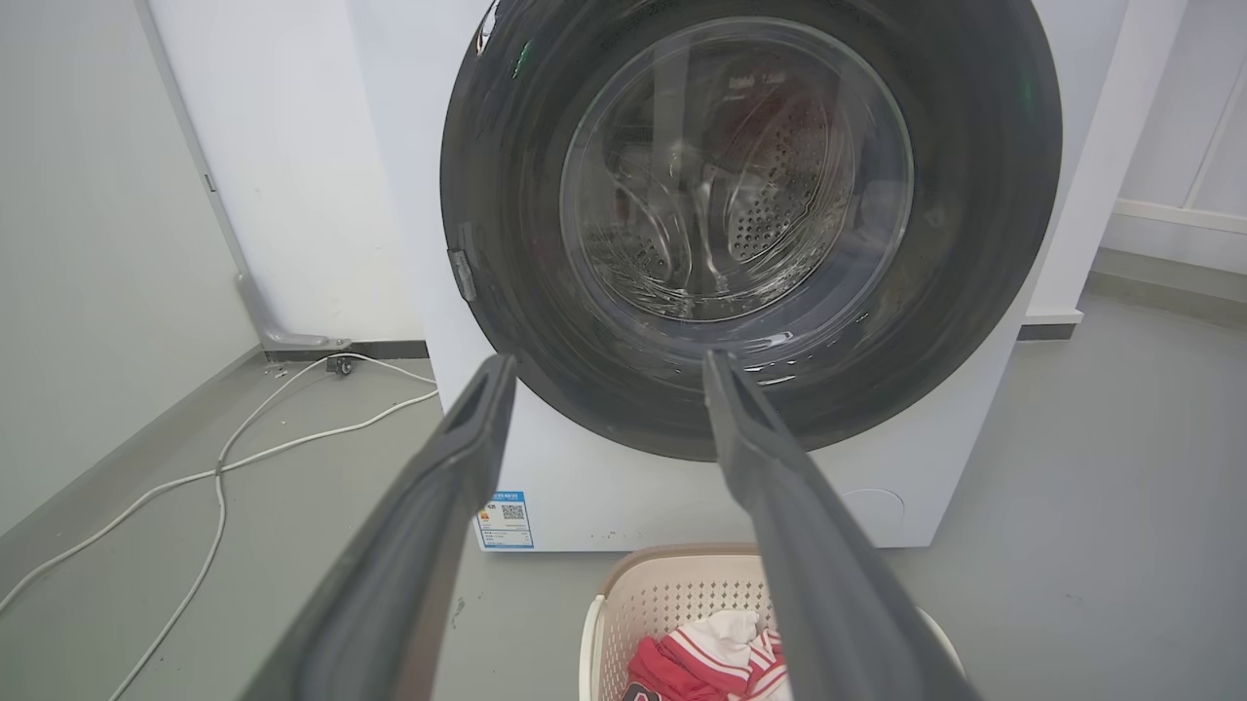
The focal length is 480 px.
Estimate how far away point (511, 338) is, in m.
0.45
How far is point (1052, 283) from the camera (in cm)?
106.0
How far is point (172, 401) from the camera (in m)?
0.94
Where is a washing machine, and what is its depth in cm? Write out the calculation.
Location: (755, 178)
Edges: (412, 276), (1036, 276)
Size in pixels = 1036 - 412 = 624 px
Actual size ≈ 54.8 cm
Distance = focal length · actual size / size in pixels = 480 · 54.8 / 624 = 42.2 cm
